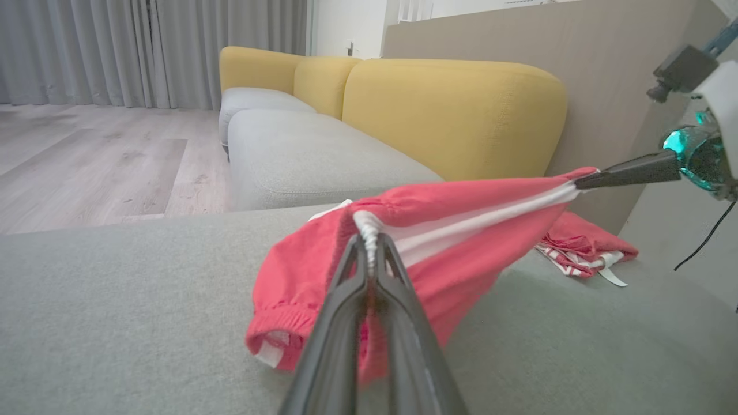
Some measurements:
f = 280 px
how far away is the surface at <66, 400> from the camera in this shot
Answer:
The camera is separated from the surface at <66, 400> by 16.4 cm.
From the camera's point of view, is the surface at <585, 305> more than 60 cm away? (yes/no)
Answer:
no
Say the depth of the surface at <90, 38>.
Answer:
The z-distance from the camera to the surface at <90, 38> is 243.1 cm.
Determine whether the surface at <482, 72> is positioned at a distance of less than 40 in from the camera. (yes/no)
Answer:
yes
